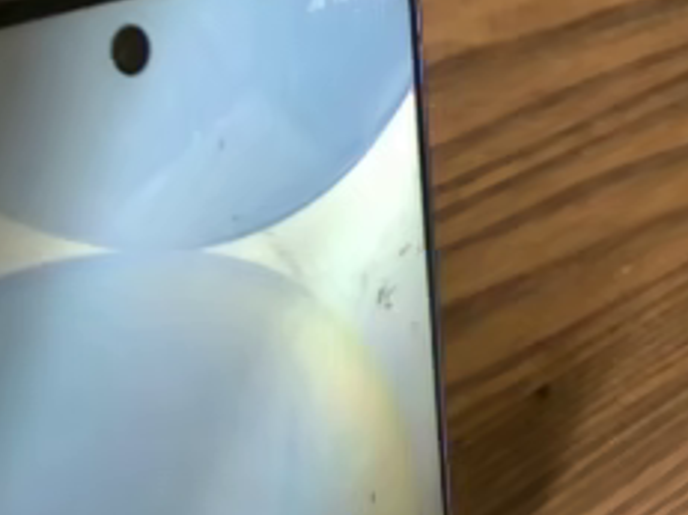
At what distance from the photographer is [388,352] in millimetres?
113

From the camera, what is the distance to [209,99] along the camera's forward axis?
9.2 centimetres

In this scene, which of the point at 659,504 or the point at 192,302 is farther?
the point at 659,504

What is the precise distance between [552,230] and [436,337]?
0.021m

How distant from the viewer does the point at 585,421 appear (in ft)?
0.453

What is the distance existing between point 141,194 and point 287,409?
30mm

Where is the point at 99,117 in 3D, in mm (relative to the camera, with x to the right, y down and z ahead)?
(-20, -12, 87)

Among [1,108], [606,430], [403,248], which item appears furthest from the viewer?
[606,430]

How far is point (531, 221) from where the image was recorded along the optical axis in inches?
4.75

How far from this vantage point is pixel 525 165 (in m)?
0.117

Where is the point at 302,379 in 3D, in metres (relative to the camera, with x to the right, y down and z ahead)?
(-0.004, 0.013, 0.107)

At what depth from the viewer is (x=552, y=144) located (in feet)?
0.387

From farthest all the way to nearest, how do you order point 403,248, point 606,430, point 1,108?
point 606,430 > point 403,248 > point 1,108

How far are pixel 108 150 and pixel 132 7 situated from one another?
0.012 meters

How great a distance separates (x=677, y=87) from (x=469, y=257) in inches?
1.49

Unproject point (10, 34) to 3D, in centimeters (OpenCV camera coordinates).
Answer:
(-2.6, -1.8, 8.2)

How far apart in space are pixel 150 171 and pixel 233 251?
0.039ft

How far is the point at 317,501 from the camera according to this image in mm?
114

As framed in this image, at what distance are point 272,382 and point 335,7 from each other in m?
0.039

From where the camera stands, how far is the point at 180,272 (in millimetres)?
96

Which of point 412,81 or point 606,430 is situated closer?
point 412,81

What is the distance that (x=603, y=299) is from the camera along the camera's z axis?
5.16 inches
